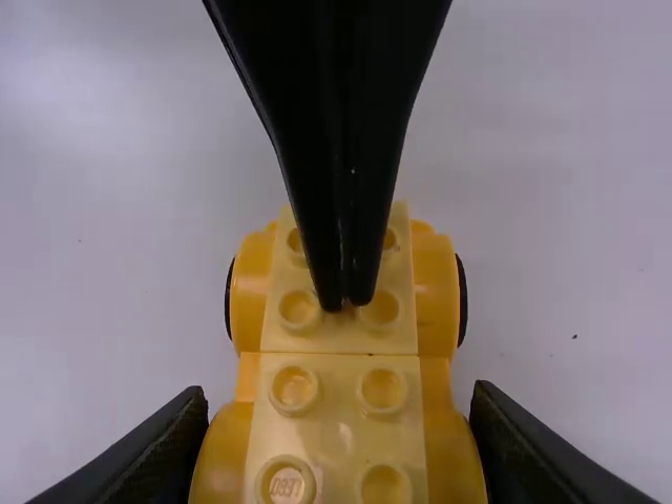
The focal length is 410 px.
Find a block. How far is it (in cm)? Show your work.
Location: (337, 433)
Opposite edges: (251, 427), (422, 429)
Apparent size = sqrt((422 - 251)^2 + (429 - 427)^2) = 171 px
Actual size ≈ 3.0 cm
Depth = focal length * actual size / apparent size = 410 * 3.0 / 171 = 7.2 cm
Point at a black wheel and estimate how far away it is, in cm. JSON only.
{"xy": [460, 267], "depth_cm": 10.3}
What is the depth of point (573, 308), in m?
0.12
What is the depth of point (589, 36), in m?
0.20
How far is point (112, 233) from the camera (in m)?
0.15
